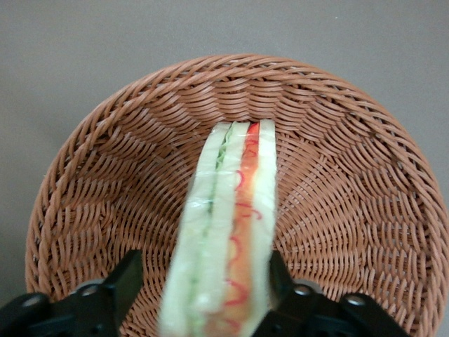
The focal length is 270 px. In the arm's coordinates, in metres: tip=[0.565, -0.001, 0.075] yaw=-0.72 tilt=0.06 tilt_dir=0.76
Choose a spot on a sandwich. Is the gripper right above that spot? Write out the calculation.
Sandwich: pixel (228, 232)
Spot straight below the gripper: (206, 259)
Offset right in the image ≈ 0.013 m
Offset up in the image ≈ 0.020 m
Image right, in the arm's axes = (cos(yaw), sin(yaw)) = (cos(-0.72), sin(-0.72)) = (0.752, -0.659)
Image up, in the arm's axes = (-sin(yaw), cos(yaw)) = (0.659, 0.752)
Move = offset right × image right + offset up × image up = 0.013 × (0.752, -0.659) + 0.020 × (0.659, 0.752) = (0.023, 0.006) m
Goal = tip + move = (0.565, -0.001) + (0.023, 0.006) = (0.588, 0.005) m
Distance to move = √(0.023² + 0.006²) = 0.024 m
Lined up (within 0.02 m)? 0.024 ≥ 0.02, so no
